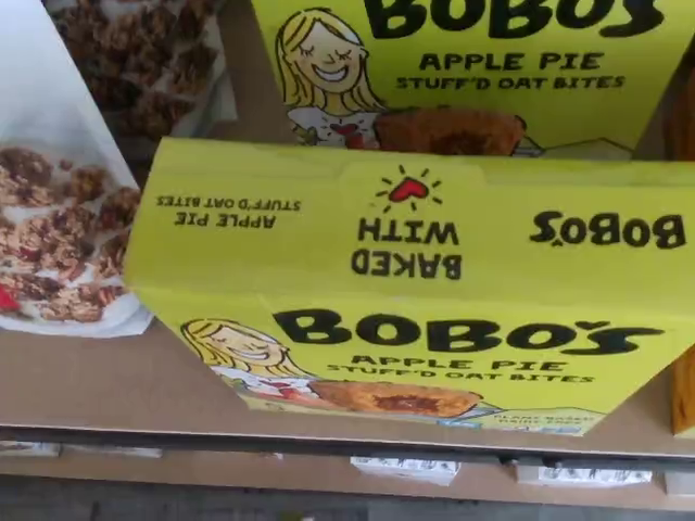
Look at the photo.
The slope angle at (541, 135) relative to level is 90 degrees.
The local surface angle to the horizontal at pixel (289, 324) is 86 degrees.
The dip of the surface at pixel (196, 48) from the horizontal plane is 87 degrees.
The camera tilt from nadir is 24 degrees.
